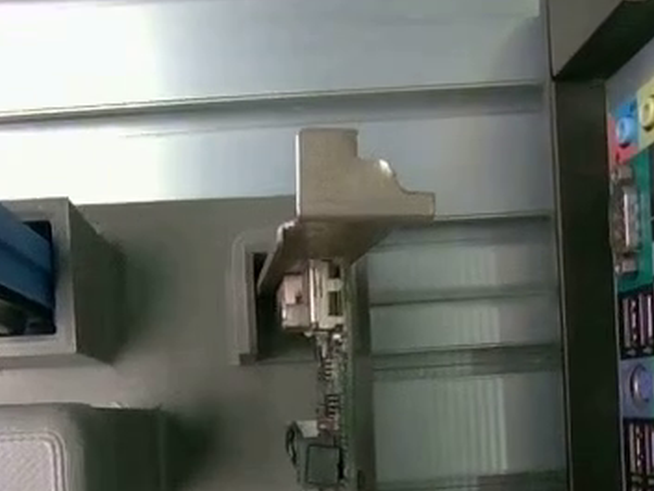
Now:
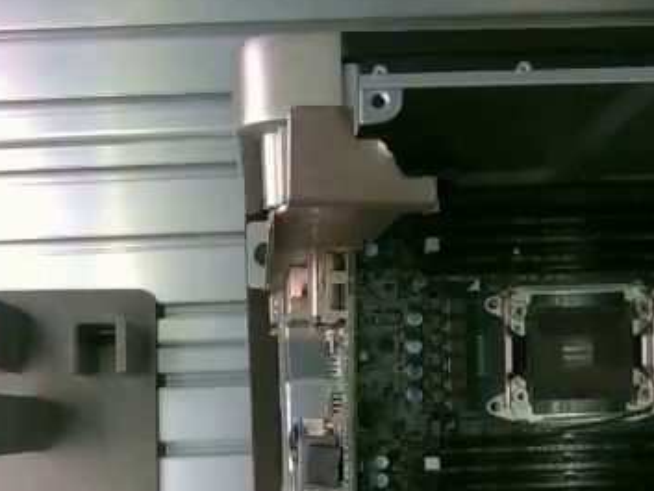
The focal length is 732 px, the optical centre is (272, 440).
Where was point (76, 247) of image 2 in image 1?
[210, 123]
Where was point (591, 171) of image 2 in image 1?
out of view
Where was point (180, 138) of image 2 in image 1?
out of view
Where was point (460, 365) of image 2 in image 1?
out of view
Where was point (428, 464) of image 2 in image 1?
out of view
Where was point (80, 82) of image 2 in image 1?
out of view
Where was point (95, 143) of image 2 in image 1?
out of view
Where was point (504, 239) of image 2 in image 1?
out of view
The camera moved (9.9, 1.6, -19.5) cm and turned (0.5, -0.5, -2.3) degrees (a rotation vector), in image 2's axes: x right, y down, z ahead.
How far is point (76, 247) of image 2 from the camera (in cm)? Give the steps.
Match in image 1: (210, 123)
Lens distortion: small
With the camera's turn undone = (210, 123) rotated by (-0.5, 0.5, 2.3) degrees = (229, 129)
Disparity in x = 229 - 76 = 153 px
Pixels from centre = 229 - 272 = -43 px
Depth = (focal length * move right - pixels from centre * move ahead) / disparity = (732 * 9.9 - (-43) * (-19.5)) / 153 = (7246.8 - 838.5) / 153 = 6408.3 / 153 = 41.9 cm
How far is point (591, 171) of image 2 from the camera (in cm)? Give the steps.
Match in image 1: out of view, so can't triangulate
Depth by eye ~ 38.2 cm
